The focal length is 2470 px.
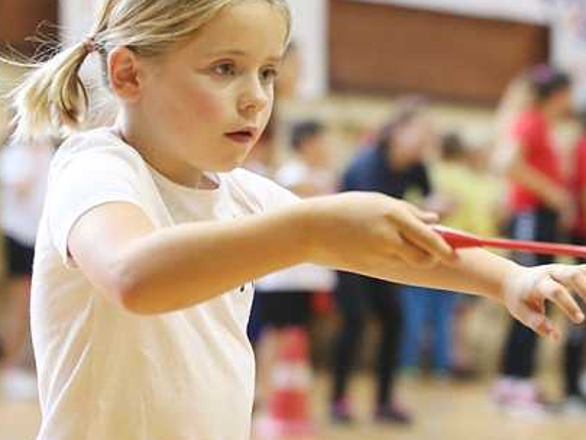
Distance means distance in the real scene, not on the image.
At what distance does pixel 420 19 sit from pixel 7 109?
47.2 ft

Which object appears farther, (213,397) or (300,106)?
(300,106)

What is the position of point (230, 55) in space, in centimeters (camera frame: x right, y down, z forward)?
(-7, -18, 277)

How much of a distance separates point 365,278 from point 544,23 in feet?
27.2

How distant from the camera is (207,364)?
290 centimetres

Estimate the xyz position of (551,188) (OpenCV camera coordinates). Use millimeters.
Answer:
(1218, -146, 11593)

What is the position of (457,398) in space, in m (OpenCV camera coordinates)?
(0.90, 0.98, 13.50)

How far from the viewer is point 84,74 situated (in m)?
3.16

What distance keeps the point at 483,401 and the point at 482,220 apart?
260cm

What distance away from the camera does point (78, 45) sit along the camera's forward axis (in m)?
3.11

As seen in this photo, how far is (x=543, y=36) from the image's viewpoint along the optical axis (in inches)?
741

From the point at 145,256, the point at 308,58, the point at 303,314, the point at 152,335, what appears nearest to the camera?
the point at 145,256

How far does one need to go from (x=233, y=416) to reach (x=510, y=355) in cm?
925

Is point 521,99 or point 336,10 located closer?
point 521,99

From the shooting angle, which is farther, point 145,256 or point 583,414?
point 583,414

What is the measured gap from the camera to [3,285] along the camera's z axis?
15.0 meters

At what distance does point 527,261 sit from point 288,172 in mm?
1313

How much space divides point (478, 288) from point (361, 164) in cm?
828

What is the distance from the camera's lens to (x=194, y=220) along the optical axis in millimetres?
2958

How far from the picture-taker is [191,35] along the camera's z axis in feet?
9.13

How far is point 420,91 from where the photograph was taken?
17893mm

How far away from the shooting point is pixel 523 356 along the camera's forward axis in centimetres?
1211

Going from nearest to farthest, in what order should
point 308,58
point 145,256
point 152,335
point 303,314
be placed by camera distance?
point 145,256 < point 152,335 < point 303,314 < point 308,58
